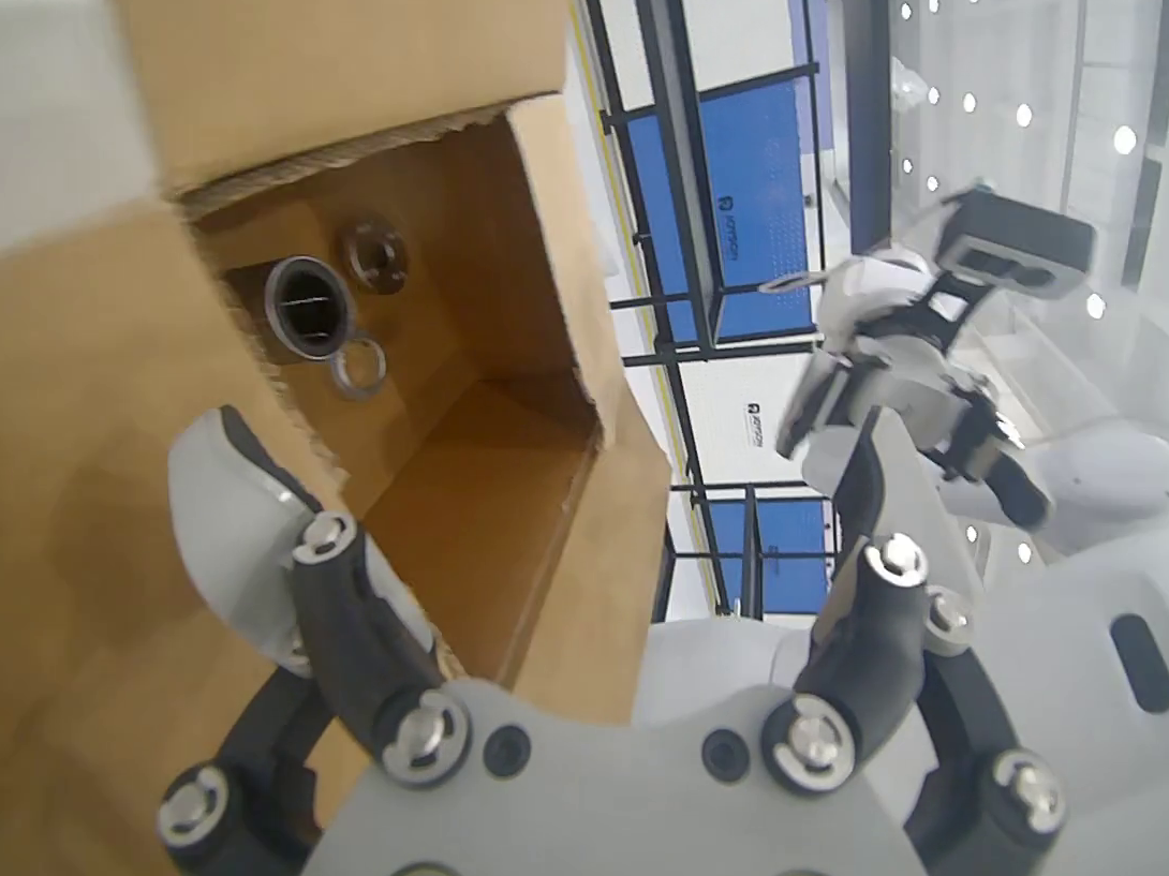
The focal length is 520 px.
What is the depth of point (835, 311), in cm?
40.3
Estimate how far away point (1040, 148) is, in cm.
434.5
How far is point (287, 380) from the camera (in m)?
0.301
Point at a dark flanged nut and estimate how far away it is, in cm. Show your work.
Location: (375, 255)
Edge pixels: (346, 226), (404, 284)
Apparent size = √((404 − 346)² + (284 − 226)²) = 82 px
True size ≈ 5.6 cm
Distance = focal length × true size / apparent size = 520 × 5.6 / 82 = 35.5 cm
